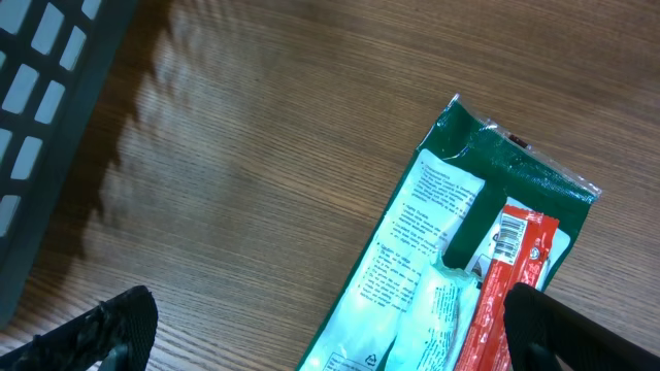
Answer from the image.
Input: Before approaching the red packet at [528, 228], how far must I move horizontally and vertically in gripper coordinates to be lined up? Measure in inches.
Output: Right: 5.6 inches; down: 2.4 inches.
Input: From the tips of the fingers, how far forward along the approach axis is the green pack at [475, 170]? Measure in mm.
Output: 159 millimetres.
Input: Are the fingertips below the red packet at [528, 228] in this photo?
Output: Yes.
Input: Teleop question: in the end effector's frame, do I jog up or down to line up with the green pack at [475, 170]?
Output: Down.
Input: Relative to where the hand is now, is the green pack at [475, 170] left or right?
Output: Right.
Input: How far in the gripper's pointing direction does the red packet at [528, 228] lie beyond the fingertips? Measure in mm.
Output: 131 millimetres.
